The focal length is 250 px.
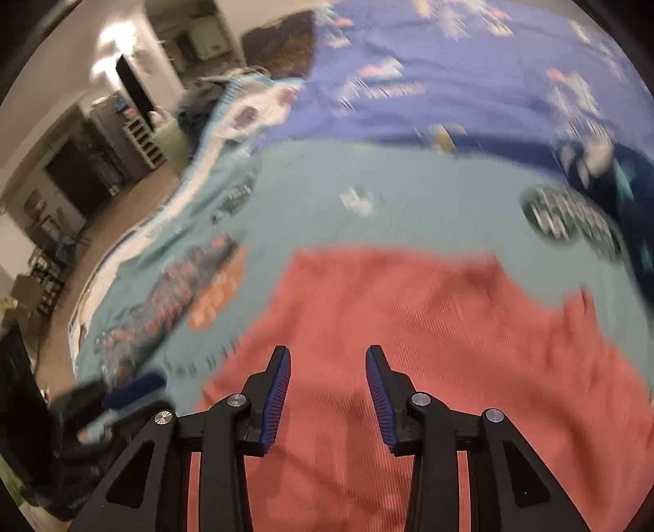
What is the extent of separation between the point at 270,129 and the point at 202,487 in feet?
2.842

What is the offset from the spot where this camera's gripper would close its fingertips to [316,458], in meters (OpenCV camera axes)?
(-0.009, 0.070, 0.003)

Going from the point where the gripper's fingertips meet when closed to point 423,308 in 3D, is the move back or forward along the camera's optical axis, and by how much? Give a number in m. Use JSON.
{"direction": "forward", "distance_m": 0.040}

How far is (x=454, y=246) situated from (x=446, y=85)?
1.789ft

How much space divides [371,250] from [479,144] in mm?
361

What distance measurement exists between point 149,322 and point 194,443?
12.10 inches

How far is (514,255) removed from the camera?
0.564 ft

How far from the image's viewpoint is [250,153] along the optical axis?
25.26 inches

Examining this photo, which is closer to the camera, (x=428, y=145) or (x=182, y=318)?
(x=182, y=318)

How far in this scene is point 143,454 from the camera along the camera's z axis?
0.045m

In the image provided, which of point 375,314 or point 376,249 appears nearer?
point 375,314

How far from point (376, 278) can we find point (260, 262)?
134 millimetres

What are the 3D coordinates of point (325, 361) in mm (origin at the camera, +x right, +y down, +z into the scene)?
(-3, 50, 168)

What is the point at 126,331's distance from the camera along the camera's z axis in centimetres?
32.9

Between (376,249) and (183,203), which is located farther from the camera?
(183,203)

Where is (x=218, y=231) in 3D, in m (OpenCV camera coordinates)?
(-0.218, -0.113, 0.458)

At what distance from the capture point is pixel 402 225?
0.726ft

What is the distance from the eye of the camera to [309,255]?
22.9cm

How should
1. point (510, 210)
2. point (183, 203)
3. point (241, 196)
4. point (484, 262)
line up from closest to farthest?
point (484, 262) < point (510, 210) < point (241, 196) < point (183, 203)

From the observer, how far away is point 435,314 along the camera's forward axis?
0.539 ft

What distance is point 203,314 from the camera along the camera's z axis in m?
0.266

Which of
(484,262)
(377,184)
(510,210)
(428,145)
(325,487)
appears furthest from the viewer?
(428,145)

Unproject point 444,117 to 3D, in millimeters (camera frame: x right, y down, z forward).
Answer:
(240, -356, 397)

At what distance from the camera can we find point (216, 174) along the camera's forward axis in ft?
2.235

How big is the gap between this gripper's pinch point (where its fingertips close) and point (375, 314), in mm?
61

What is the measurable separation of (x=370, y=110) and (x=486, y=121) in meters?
0.282

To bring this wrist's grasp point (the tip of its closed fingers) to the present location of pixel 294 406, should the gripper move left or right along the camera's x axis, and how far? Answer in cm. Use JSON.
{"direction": "left", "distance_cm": 2.4}
